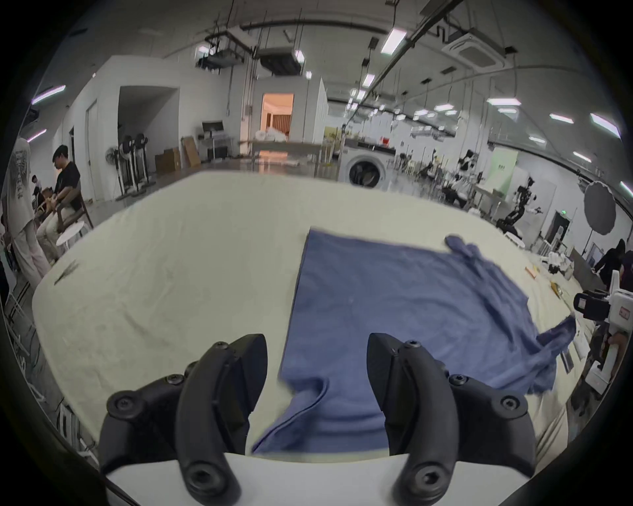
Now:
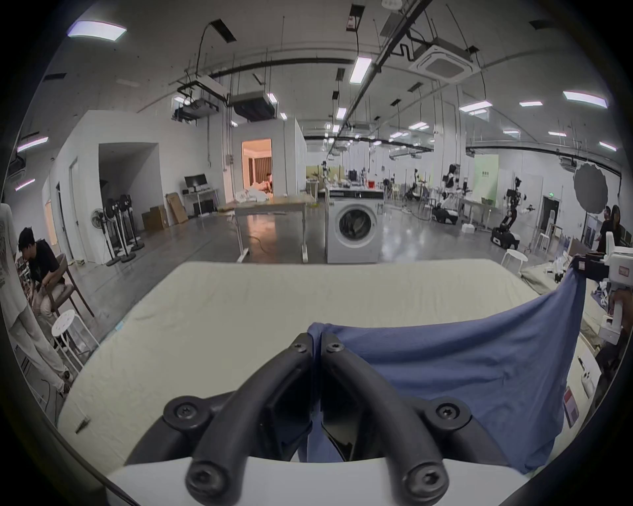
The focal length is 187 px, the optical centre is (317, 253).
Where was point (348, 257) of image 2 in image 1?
hidden
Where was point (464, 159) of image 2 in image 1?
[484, 151]
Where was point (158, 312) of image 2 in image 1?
[177, 193]
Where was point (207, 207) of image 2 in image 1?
[221, 153]
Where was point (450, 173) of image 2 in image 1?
[467, 157]
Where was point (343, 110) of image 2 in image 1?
[371, 77]
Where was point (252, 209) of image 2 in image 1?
[268, 146]
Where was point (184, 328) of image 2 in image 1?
[201, 198]
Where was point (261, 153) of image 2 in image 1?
[281, 109]
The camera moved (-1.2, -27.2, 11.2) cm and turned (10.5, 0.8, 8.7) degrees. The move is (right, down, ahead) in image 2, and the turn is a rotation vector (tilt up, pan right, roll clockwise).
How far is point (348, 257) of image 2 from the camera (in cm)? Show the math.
In image 1: hidden, so can't triangulate
Depth: about 208.2 cm
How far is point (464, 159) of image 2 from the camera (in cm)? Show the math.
In image 1: (484, 151)
Lens distortion: too large to triangulate
Depth: about 498.7 cm
